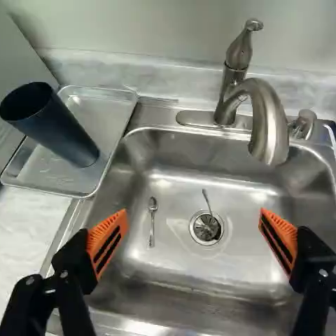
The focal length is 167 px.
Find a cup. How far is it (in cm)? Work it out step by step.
Position in the image: (56, 129)
Edges: (40, 143), (66, 106)
Span in pixels = sqrt((66 - 40)**2 + (143 - 106)**2) = 45 px
Actual span ~ 8.3 cm
Distance from the camera = focal length * actual span / span in pixels = 167 * 8.3 / 45 = 30.8 cm
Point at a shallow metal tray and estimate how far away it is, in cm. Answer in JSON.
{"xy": [81, 183], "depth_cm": 38.1}
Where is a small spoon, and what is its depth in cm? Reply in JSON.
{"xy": [152, 220], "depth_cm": 55.4}
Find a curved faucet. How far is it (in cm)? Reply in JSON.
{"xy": [269, 122], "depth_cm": 20.6}
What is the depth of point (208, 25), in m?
0.359
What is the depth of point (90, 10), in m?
0.361
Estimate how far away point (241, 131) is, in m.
0.444
